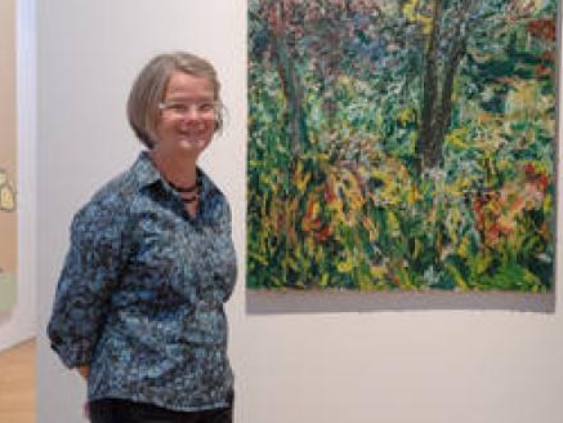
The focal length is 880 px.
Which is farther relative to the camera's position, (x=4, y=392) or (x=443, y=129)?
(x=4, y=392)

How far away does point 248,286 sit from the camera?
272cm

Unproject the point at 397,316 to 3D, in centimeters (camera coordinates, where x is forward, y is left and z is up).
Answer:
(273, -36, -33)

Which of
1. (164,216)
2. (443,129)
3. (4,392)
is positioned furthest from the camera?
(4,392)

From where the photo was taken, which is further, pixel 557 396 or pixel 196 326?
pixel 557 396

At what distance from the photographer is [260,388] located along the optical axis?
278 cm

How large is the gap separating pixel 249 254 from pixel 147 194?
84cm

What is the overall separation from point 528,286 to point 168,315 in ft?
4.12

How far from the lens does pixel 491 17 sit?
2582 mm

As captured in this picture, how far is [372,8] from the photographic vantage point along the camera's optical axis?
2.60 meters

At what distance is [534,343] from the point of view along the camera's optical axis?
272 centimetres

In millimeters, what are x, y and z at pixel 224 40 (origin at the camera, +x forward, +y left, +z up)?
(2664, 172, 519)

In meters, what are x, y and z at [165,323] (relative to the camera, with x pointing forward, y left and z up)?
(1.90, 0.24, -0.24)

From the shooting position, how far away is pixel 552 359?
2721mm

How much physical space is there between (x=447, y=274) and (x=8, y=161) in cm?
416

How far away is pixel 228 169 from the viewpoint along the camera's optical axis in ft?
8.85

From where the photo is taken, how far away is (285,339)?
2.76 metres

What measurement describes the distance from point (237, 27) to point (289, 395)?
1145 mm

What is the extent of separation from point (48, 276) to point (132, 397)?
3.26 ft

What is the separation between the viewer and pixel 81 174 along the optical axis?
2.74 meters

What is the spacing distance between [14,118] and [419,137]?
13.7 feet

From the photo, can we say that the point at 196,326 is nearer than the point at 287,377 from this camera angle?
Yes

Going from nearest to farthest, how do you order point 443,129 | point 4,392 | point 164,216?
point 164,216 < point 443,129 < point 4,392
